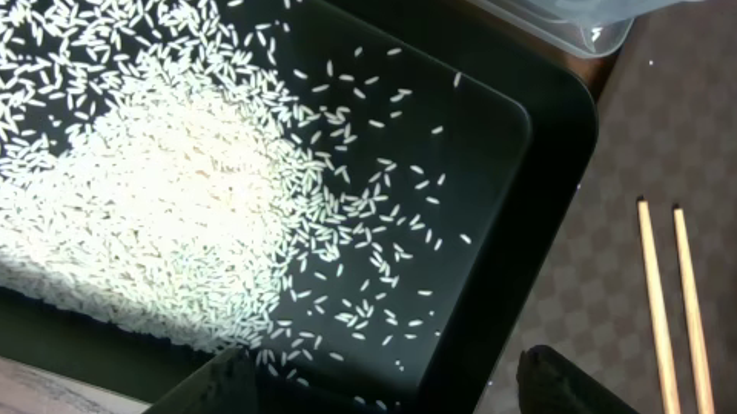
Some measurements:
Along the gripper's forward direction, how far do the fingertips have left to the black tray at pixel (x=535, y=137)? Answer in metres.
0.16
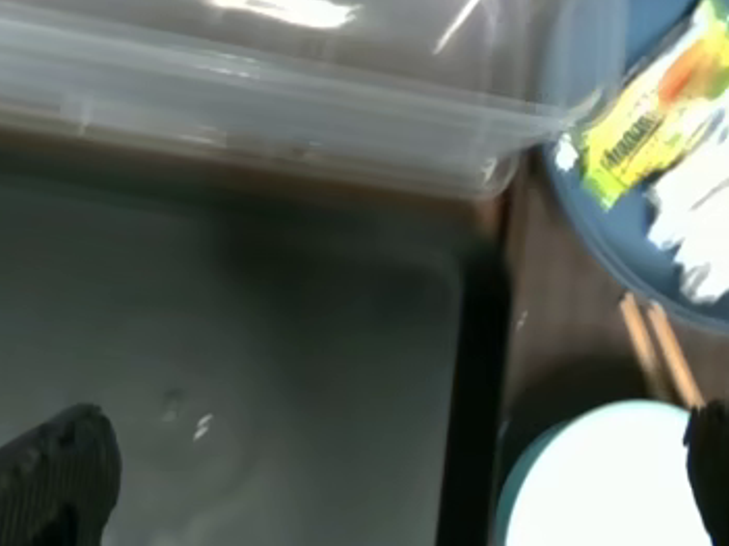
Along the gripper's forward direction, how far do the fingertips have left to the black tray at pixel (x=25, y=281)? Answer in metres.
0.17
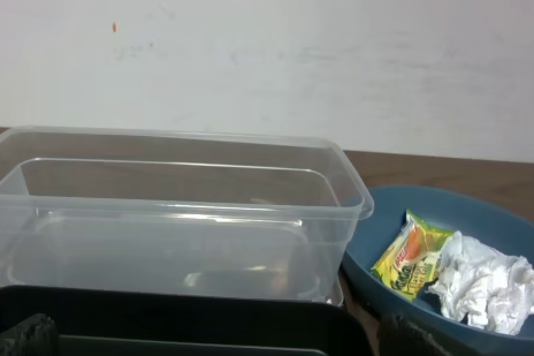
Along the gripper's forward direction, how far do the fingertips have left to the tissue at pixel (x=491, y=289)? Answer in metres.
0.17
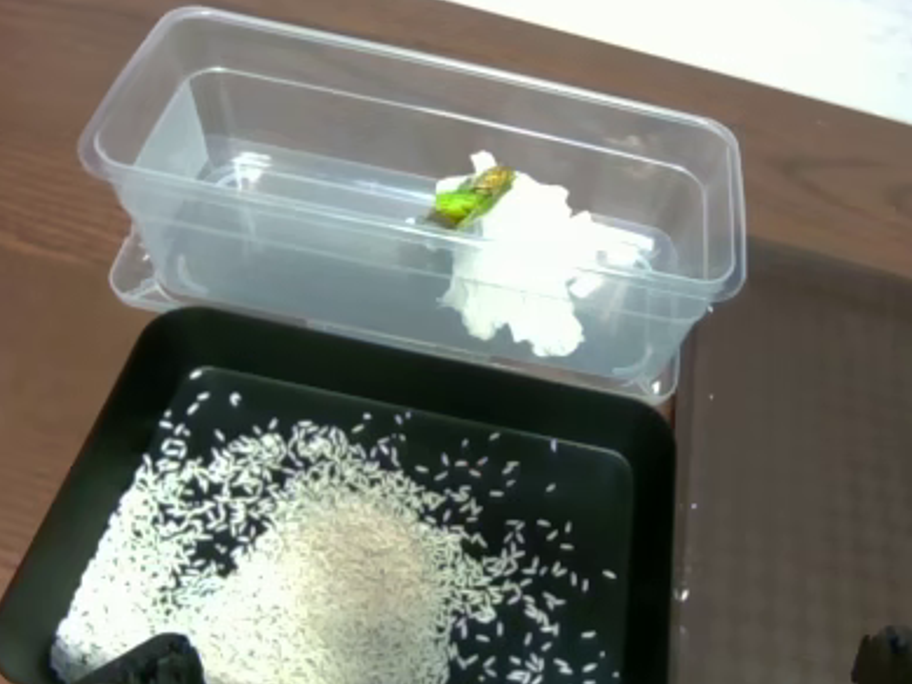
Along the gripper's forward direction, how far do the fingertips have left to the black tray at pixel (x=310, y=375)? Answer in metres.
0.30
